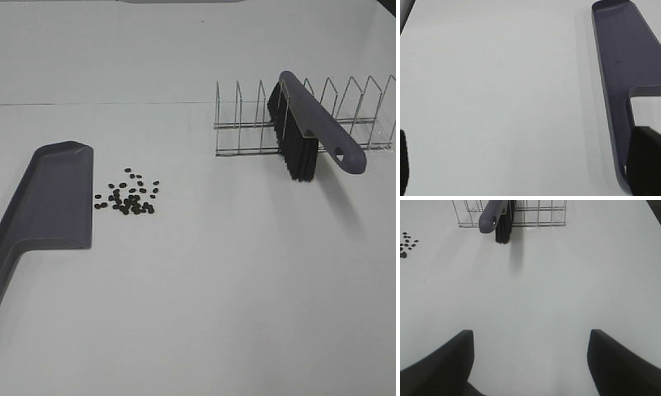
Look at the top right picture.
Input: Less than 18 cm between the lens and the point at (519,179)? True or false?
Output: false
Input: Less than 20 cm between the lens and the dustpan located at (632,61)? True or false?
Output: false
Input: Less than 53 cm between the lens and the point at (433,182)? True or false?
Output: true
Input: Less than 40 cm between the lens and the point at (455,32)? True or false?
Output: false
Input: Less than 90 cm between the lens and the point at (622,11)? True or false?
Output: true
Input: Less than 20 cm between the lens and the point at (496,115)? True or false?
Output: false
